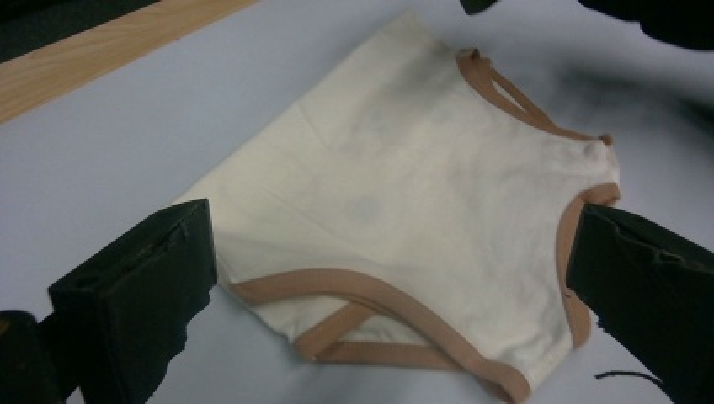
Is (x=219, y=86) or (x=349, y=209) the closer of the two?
(x=349, y=209)

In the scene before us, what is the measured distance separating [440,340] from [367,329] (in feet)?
0.122

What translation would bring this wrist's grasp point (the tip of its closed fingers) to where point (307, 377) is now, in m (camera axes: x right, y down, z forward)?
(-0.033, 0.074, 0.056)

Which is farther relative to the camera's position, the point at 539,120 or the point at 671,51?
the point at 671,51

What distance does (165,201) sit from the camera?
8.54 inches

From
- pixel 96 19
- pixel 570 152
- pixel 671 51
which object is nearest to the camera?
pixel 570 152

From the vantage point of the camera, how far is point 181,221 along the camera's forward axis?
0.074 m

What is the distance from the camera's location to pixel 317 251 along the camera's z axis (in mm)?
208

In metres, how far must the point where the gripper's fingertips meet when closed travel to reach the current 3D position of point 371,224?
0.108

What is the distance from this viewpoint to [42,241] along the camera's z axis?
0.639 ft

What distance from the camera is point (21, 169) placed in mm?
219

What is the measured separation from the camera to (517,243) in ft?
0.738

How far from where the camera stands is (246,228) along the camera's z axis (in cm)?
21.1

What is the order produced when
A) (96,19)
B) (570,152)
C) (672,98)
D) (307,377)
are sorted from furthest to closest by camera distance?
1. (96,19)
2. (672,98)
3. (570,152)
4. (307,377)

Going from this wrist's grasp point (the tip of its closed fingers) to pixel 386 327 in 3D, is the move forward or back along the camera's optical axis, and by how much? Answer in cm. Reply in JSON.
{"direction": "forward", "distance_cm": 7.3}

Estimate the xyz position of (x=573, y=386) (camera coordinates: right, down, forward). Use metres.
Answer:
(0.107, 0.091, 0.180)

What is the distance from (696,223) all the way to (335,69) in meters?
0.287

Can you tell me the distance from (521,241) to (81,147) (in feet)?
0.935

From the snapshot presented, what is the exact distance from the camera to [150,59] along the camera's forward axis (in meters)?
0.289

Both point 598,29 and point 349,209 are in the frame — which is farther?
point 598,29

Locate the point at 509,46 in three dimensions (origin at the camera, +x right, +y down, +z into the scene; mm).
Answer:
(151, -156, 362)

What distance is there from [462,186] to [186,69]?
0.230m

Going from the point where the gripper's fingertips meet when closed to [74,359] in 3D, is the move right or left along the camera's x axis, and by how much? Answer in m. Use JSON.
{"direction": "left", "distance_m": 0.054}

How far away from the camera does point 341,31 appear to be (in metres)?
0.344

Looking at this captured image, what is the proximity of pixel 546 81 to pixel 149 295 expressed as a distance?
36.3 cm

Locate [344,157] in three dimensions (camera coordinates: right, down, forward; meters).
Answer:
(-0.009, -0.031, 0.252)

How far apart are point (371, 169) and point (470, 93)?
0.127 m
